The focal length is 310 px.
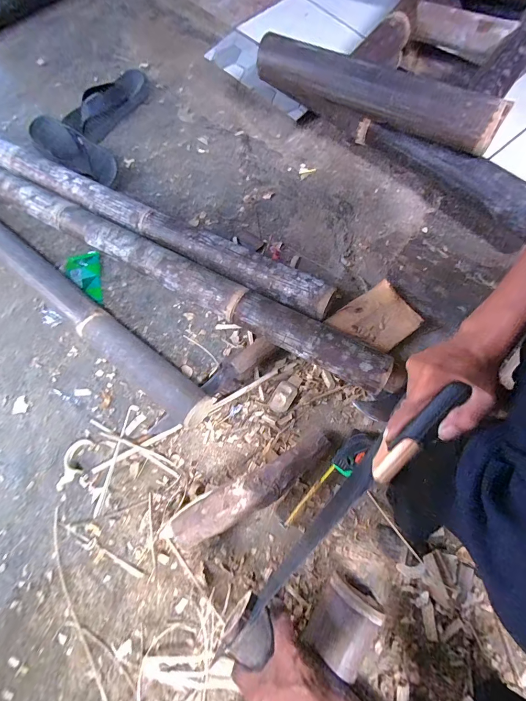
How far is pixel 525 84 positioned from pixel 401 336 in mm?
705

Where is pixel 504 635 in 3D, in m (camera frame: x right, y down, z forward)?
(0.327, 0.386, 0.425)

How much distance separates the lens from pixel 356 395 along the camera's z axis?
1.902ft

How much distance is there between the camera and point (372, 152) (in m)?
0.727

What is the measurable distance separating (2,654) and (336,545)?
539 mm

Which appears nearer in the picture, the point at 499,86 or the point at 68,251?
the point at 499,86

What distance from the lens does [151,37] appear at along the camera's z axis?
954mm

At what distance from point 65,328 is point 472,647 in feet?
2.857

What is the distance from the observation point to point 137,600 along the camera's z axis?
0.496 metres

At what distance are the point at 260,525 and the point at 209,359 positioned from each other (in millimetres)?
311

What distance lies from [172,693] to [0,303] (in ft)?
2.569

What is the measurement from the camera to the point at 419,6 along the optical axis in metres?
0.609

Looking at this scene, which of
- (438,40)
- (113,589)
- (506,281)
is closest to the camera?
(506,281)

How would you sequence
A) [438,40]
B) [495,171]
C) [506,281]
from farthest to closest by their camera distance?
1. [438,40]
2. [495,171]
3. [506,281]

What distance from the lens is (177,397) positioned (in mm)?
522

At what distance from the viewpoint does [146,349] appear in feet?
1.878

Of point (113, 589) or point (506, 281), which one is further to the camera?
point (113, 589)

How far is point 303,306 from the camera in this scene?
22.67 inches

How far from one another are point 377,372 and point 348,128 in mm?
554

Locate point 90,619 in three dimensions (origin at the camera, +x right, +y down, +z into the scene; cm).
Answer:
(-26.9, 42.0, 48.9)

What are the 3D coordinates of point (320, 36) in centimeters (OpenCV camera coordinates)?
(16.2, -88.8, 88.6)

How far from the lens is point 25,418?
60.3cm

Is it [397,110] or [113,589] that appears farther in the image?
[397,110]
